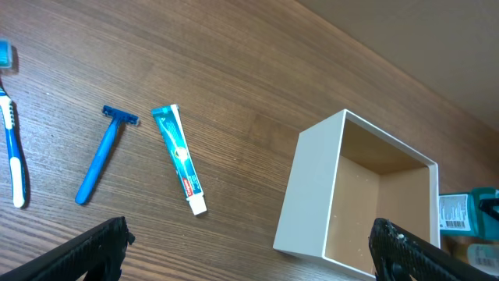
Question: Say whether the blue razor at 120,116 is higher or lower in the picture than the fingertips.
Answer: higher

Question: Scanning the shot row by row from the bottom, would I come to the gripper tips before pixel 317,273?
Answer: no

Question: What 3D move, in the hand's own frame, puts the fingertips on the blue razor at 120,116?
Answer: left by 6.0 inches, down by 1.3 inches, forward by 8.2 inches

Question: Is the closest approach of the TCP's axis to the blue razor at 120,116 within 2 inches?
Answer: no

